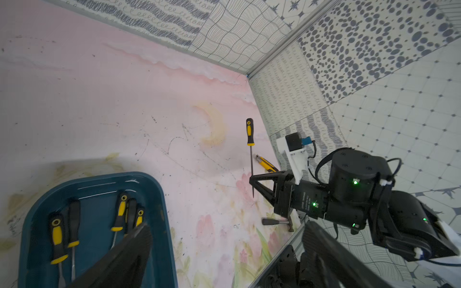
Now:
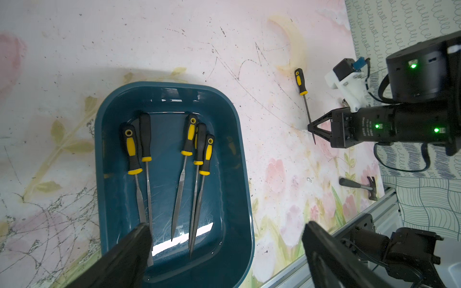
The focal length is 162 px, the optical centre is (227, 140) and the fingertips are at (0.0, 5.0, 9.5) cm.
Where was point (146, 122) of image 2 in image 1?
[75, 208]
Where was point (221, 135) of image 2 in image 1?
[151, 205]
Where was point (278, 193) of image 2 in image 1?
[209, 246]
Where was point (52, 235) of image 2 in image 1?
out of view
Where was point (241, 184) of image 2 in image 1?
[166, 248]
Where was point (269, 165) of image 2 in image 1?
[199, 222]
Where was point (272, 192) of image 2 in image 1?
[203, 246]
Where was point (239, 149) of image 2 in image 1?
[164, 217]
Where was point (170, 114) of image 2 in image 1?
[101, 195]
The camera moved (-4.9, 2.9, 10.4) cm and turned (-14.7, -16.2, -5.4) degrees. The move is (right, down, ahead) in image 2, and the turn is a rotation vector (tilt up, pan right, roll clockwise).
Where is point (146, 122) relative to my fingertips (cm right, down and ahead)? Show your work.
Same point in image 1: (75, 208)
Lens distortion: small, but non-square pixels can throw off triangulation
Depth ≈ 21.9 cm
Right of the camera = (x - centre x) * depth / focal length = (146 - 227) * 21.9 / 162 = -10.9 cm
Down from the camera = (y - centre y) * depth / focal length = (122 - 140) * 21.9 / 162 = -2.4 cm
Offset = (right, down, depth) - fingertips = (-10.9, -2.4, 21.9) - (0.0, 5.0, 9.5) = (-10.9, -7.4, 12.4) cm
Between the fingers? no
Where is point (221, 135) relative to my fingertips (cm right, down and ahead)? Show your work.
Same point in image 1: (151, 205)
Lens distortion: small
Corrected for the turn = (151, 205) rotated by (14.7, 16.2, 5.4) degrees = (201, 153)
Disparity in x = 201 - 221 = -20 px
Pixels from centre = 201 - 227 = -26 px
Depth = (focal length * move right - pixels from centre * move ahead) / disparity = (162 * (-4.9) - (-26) * 10.4) / (-20) = (-793.8 - (-270.4)) / (-20) = -523.4 / (-20) = 26.2 cm
Right of the camera = (x - centre x) * depth / focal length = (221 - 227) * 26.2 / 162 = -1.0 cm
Down from the camera = (y - centre y) * depth / focal length = (135 - 140) * 26.2 / 162 = -0.8 cm
Offset = (right, down, depth) - fingertips = (-1.0, -0.8, 26.2) - (0.0, 5.0, 9.5) = (-1.0, -5.8, 16.7) cm
Between the fingers? no
